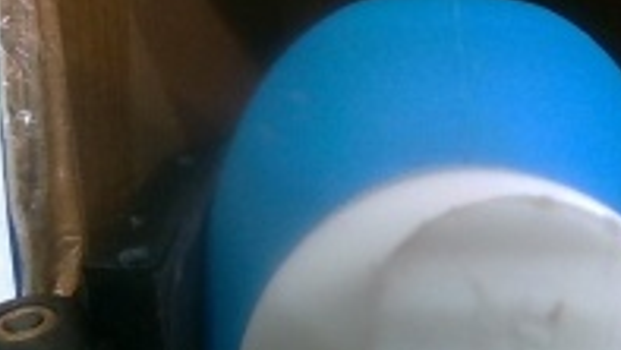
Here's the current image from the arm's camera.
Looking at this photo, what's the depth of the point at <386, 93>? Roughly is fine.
3 inches

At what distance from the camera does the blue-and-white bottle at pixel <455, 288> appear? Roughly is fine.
2 inches

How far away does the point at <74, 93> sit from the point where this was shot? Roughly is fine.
3 inches

